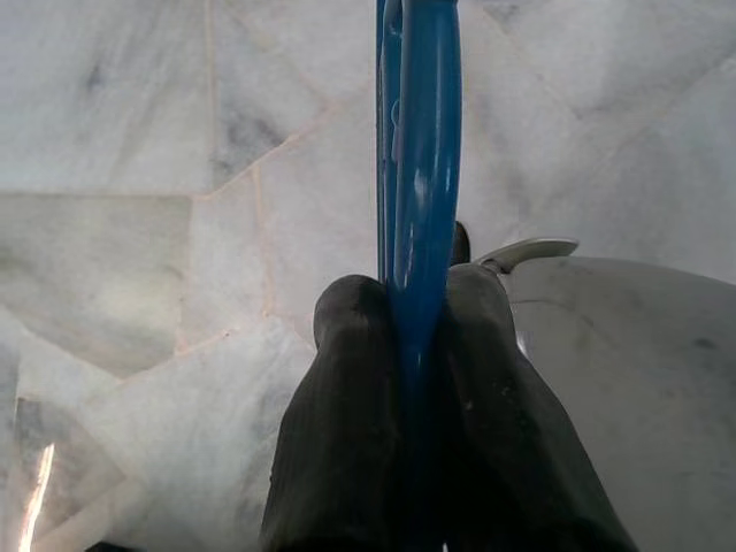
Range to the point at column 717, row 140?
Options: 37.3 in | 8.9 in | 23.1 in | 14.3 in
23.1 in
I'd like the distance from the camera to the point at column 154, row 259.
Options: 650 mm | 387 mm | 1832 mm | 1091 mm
650 mm
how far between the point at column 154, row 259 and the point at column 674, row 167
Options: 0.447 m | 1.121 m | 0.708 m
0.708 m
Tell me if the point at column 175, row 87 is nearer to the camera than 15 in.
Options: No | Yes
No
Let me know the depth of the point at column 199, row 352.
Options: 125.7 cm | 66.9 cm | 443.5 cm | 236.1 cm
66.9 cm
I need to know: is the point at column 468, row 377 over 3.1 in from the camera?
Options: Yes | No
No
